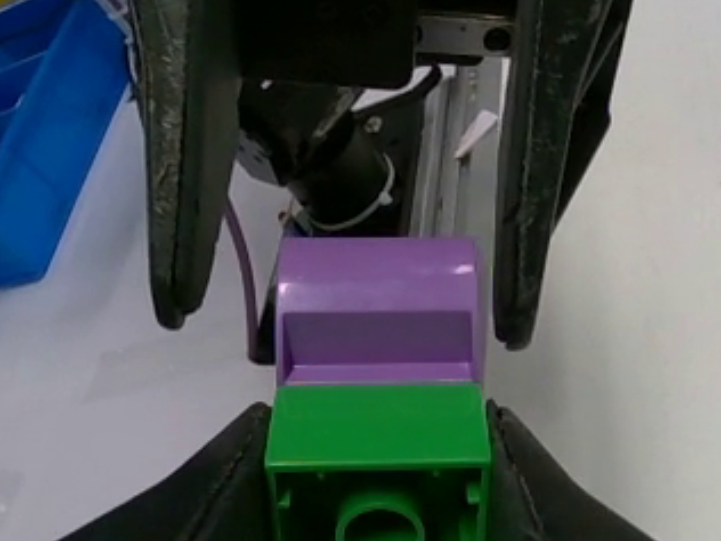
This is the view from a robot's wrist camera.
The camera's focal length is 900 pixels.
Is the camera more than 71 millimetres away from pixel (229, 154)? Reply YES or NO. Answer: YES
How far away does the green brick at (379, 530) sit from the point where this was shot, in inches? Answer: The camera is separated from the green brick at (379, 530) by 5.1 inches.
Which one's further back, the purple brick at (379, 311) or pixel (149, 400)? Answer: Of the purple brick at (379, 311) and pixel (149, 400), the camera is farther from pixel (149, 400).
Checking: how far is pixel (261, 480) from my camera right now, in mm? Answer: The depth of pixel (261, 480) is 120 millimetres.
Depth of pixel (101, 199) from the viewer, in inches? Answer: The depth of pixel (101, 199) is 32.5 inches.
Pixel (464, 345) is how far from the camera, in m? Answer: The distance from the camera to pixel (464, 345) is 0.141 metres.
